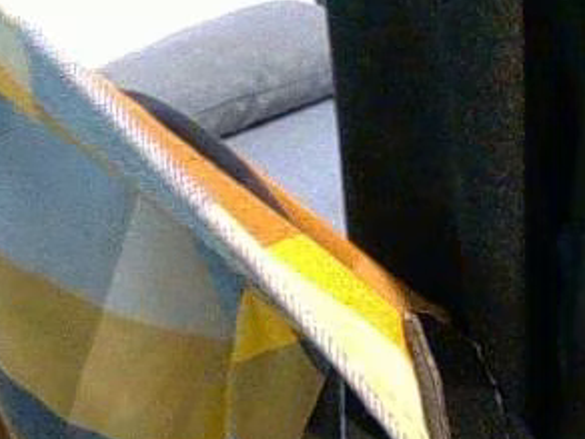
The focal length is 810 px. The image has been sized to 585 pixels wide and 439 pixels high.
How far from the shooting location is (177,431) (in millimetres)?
118

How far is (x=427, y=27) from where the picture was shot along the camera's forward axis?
0.278 ft

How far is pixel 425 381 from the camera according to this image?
77mm

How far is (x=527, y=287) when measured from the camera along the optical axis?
3.63 inches

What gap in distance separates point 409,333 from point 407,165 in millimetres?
24

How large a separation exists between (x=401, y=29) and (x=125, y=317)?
54 mm

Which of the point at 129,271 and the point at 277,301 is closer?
the point at 277,301

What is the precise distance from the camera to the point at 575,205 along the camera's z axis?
8.5 cm

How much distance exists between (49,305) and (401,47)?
64 mm

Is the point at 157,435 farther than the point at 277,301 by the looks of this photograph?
Yes

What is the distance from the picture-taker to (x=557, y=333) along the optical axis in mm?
94

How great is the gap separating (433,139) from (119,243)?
4.4 cm

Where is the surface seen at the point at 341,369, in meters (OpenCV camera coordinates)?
(0.005, 0.014, 0.077)

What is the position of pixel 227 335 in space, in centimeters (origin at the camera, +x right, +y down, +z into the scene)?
(-0.9, 1.5, 10.9)

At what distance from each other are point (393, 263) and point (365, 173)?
0.01 metres

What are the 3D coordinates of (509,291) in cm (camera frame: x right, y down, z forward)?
(2.5, 0.8, 9.3)

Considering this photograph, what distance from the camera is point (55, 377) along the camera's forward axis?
4.82 inches

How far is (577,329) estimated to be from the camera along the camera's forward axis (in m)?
0.09

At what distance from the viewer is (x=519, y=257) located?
0.296ft
